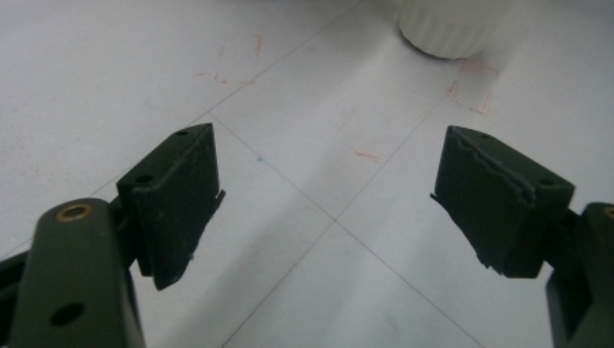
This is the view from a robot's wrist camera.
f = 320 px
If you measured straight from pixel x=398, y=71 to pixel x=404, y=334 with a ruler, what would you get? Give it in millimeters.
around 153 mm

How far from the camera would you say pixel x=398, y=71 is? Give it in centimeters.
around 20.3 cm

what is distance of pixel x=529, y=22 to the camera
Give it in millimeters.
around 239 mm

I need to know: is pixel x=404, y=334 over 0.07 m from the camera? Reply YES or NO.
YES

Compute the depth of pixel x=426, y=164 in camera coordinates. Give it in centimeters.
around 17.2 cm

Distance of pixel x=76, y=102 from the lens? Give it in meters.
around 0.170 m

